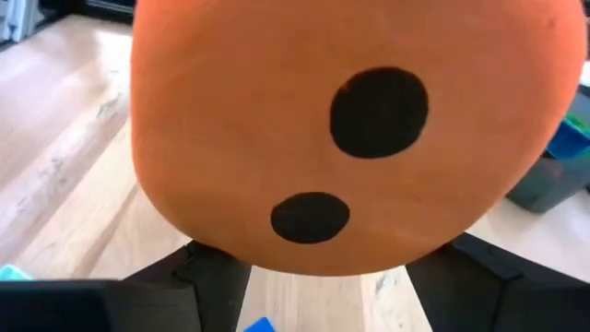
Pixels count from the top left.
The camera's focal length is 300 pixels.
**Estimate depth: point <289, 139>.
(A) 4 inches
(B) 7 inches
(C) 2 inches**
C

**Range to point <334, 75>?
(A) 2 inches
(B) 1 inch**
A

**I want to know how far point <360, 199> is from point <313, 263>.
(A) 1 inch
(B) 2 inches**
A

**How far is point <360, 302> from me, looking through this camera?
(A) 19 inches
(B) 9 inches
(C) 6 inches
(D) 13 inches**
B

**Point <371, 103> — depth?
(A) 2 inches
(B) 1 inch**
A

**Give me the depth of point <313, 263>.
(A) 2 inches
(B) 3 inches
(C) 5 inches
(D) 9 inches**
B

